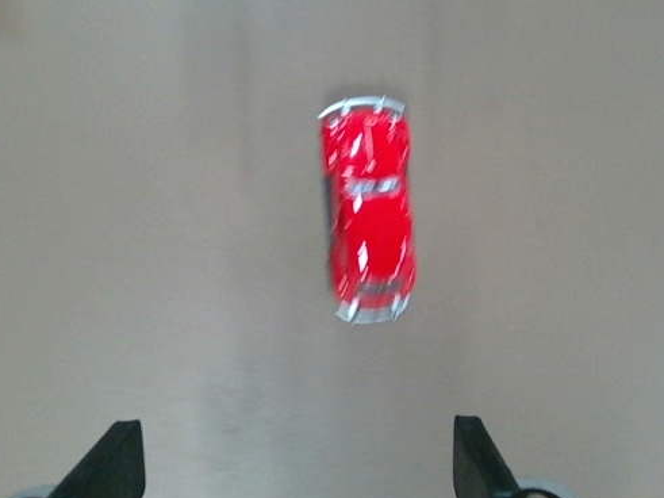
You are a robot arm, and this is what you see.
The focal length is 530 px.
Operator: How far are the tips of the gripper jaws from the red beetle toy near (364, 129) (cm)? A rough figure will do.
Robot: The fingertips are 16 cm from the red beetle toy near (364, 129).
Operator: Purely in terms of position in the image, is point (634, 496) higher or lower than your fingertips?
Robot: Point (634, 496) is lower in the image.
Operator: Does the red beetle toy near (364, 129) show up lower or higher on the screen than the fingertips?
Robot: The red beetle toy near (364, 129) is higher in the image.
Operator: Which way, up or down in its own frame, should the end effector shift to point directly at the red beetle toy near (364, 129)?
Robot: In the tool frame, pointing straight at the red beetle toy near (364, 129) requires the gripper to move up.
